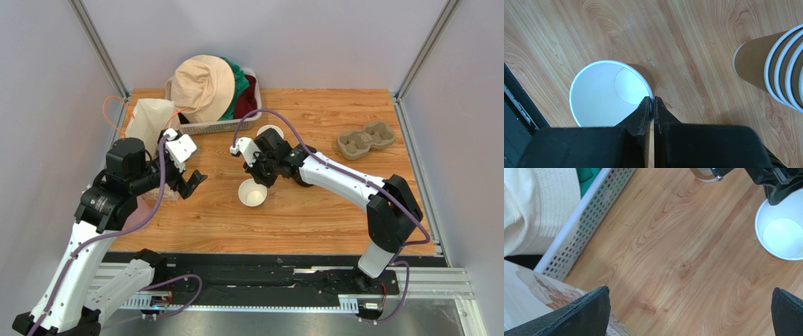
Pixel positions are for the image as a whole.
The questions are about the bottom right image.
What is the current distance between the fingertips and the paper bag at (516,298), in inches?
7.7in

